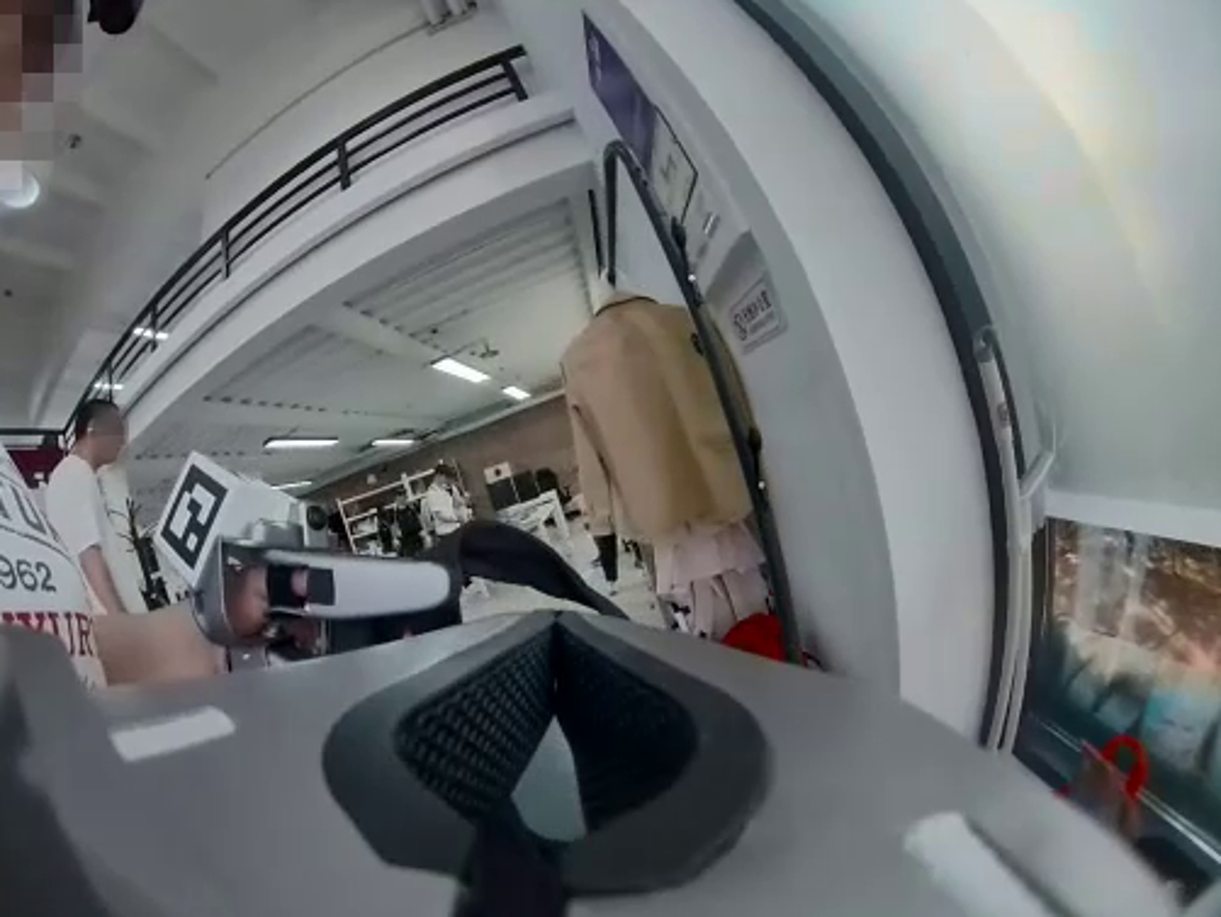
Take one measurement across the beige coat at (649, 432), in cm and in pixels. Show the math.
Real size ≈ 75.1 cm
Opposite edges: (617, 298), (673, 532)
Size in pixels = √((673 − 617)² + (532 − 298)²) = 241 px
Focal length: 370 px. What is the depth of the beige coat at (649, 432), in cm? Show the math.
Distance from the camera = focal length × real size ÷ size in pixels = 370 × 75.1 ÷ 241 = 115.3 cm
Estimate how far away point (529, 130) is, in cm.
161.4
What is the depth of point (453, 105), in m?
1.949
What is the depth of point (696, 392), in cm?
102.1
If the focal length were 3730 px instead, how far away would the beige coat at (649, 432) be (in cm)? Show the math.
Distance from the camera = focal length × real size ÷ size in pixels = 3730 × 75.1 ÷ 241 = 1162.3 cm
